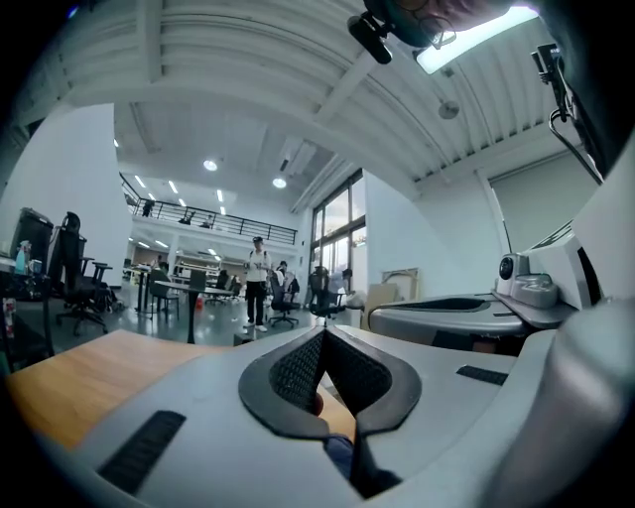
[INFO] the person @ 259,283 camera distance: 2.6 m.
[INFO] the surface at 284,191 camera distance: 6.7 m.
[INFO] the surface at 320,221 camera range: 5.9 m.
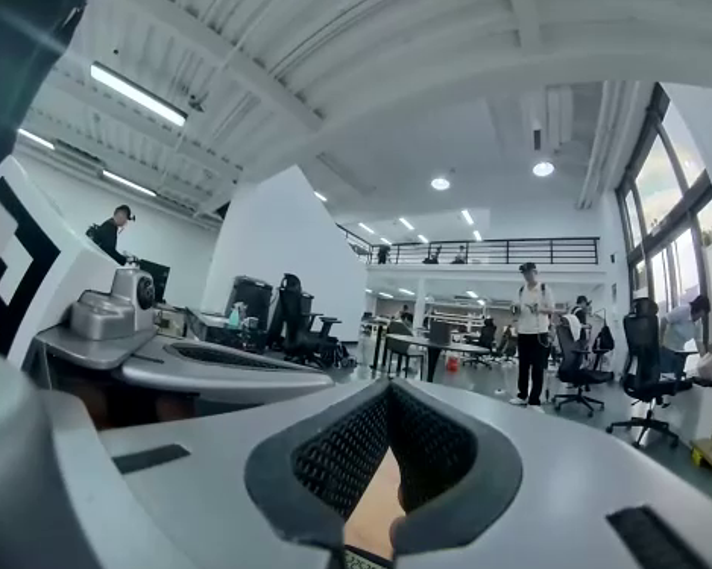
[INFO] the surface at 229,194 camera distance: 3.8 m.
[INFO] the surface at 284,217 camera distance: 3.8 m.
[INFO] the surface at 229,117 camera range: 2.1 m.
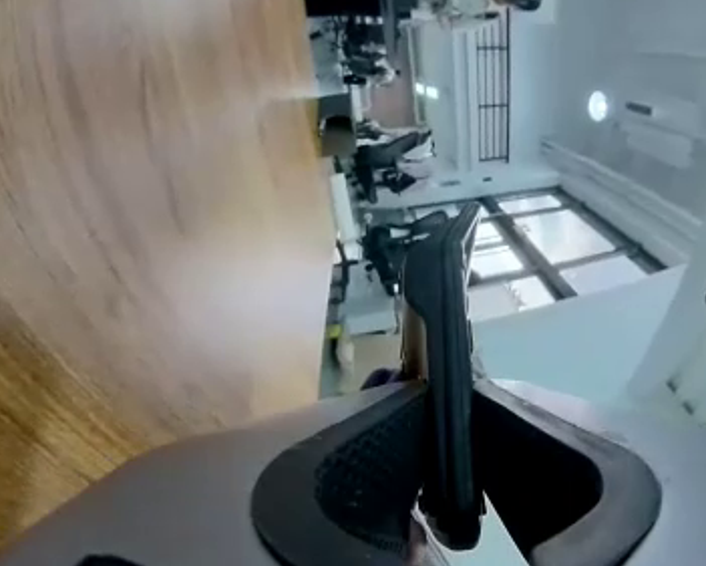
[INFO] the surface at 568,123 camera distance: 4.9 m.
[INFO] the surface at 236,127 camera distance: 0.3 m.
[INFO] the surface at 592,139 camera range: 4.5 m.
